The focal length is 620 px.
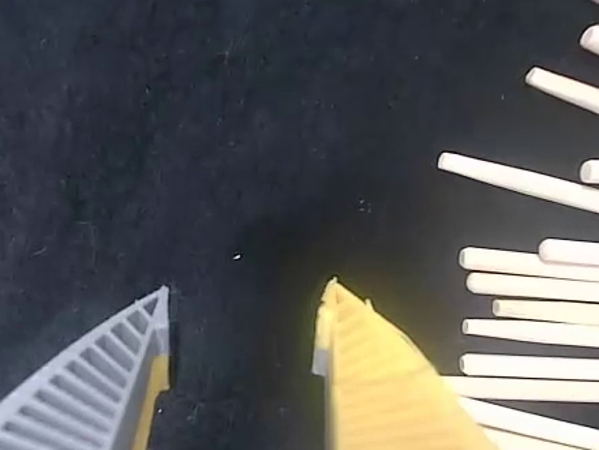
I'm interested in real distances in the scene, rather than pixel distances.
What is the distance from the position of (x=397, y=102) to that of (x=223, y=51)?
4.5 cm

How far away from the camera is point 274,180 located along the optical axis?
15.5 cm

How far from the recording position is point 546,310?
0.549 ft

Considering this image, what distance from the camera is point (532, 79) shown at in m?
0.16

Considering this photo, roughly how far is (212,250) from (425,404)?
0.07m

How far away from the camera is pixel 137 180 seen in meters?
0.15

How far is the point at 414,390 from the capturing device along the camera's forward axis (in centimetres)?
10.3

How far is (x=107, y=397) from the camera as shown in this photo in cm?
9.6

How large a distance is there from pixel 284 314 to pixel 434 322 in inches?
1.53

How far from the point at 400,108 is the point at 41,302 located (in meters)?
0.10

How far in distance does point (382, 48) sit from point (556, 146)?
1.99 inches

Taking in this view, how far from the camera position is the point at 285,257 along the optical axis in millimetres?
158

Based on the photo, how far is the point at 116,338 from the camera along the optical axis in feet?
0.36

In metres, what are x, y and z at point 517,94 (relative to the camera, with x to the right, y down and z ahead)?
(0.054, -0.033, 0.161)

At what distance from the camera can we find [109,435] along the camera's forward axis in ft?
0.29

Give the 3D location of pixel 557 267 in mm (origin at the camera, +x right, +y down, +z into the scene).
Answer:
(65, 11, 166)

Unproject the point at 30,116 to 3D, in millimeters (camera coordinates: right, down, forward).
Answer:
(-65, -26, 146)

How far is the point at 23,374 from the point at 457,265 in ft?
0.37
